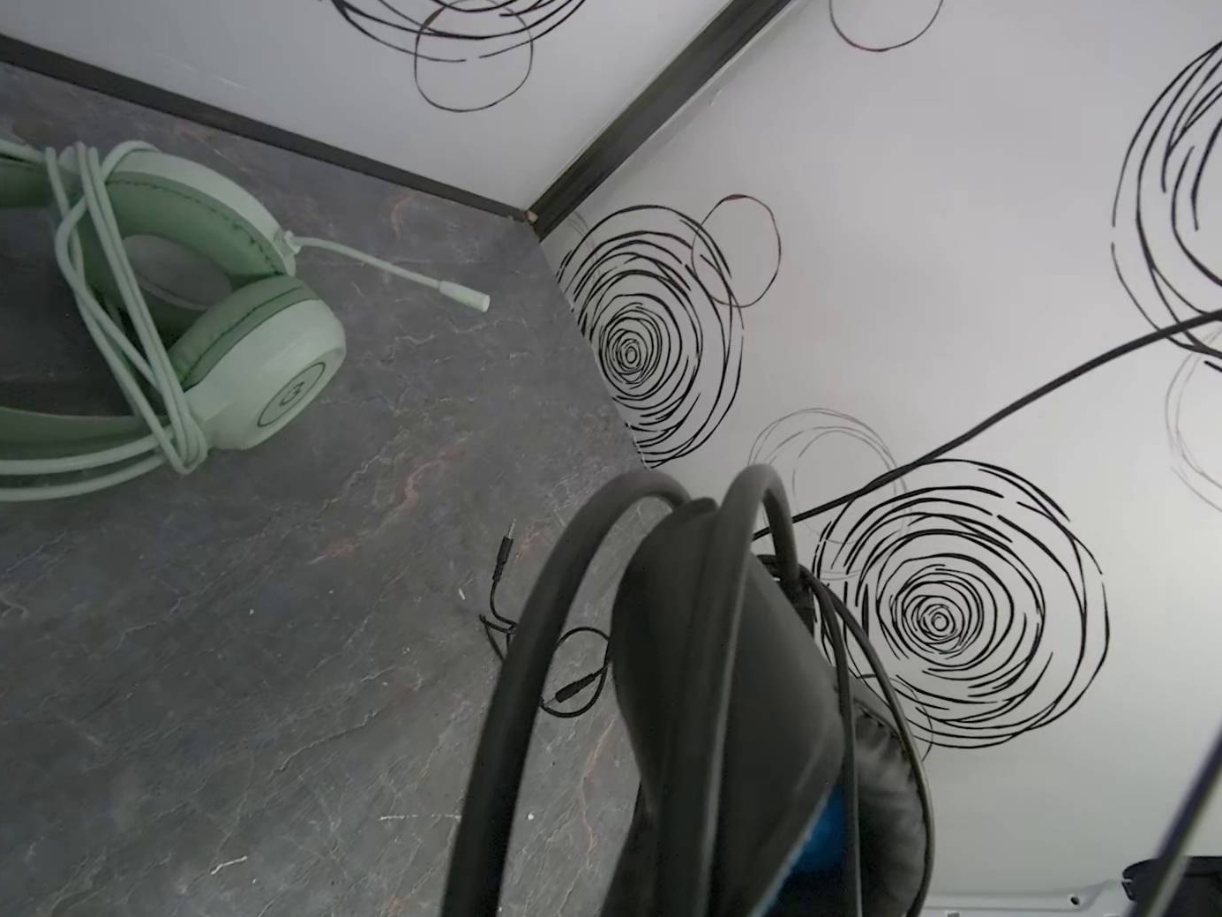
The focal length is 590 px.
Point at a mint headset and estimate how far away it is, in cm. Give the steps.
Location: (223, 371)
Endpoints: (138, 475), (169, 155)
Span in the image = √((169 - 138)² + (475 - 155)²) = 321 px
Real span ≈ 15.7 cm
Distance from the camera = focal length · real span / span in the image = 590 · 15.7 / 321 = 28.9 cm
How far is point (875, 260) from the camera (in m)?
0.659
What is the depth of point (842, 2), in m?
0.632
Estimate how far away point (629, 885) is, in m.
0.077
